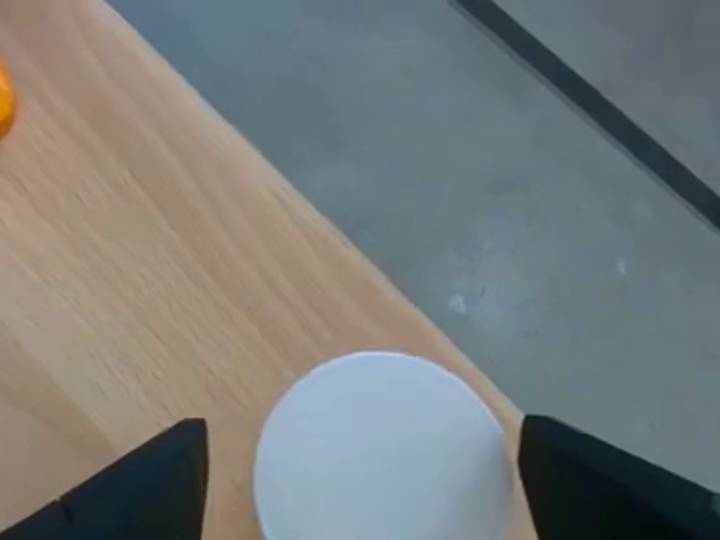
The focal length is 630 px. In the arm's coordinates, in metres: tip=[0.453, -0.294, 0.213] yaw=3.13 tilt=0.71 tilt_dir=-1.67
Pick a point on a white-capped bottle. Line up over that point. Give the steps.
White-capped bottle: at (380, 482)
Where the gripper would land: (378, 454)
Gap right in the picture ≈ -0.001 m
Gap up in the picture ≈ -0.005 m
Picture right, in the arm's axes = (cos(yaw), sin(yaw)) = (cos(3.13), sin(3.13)) = (-1.000, 0.012)
Picture up, in the arm's axes = (-sin(yaw), cos(yaw)) = (-0.012, -1.000)
Move = gap right × picture right + gap up × picture up = -0.001 × (-1.000, 0.012) + (-0.005) × (-0.012, -1.000) = (0.001, 0.005) m
Goal = tip + move = (0.453, -0.294) + (0.001, 0.005) = (0.454, -0.289) m
Distance to move = √(0.001² + 0.005²) = 0.005 m
Lined up before the move (within 0.02 m)? 0.005 < 0.02, so yes
